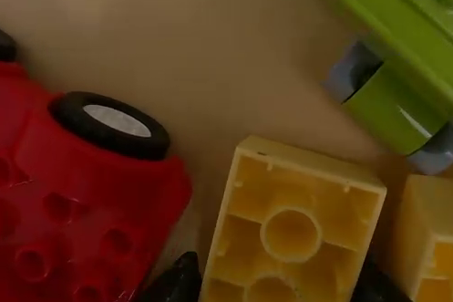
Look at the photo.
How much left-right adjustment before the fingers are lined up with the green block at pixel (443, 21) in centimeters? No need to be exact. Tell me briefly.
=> That's 3 centimeters to the right.
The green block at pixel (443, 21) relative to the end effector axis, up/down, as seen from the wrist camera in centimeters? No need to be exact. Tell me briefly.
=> It's 6 centimeters up.
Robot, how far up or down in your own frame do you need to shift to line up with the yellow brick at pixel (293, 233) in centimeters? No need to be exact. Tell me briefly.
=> 2 centimeters up relative to the gripper axis.
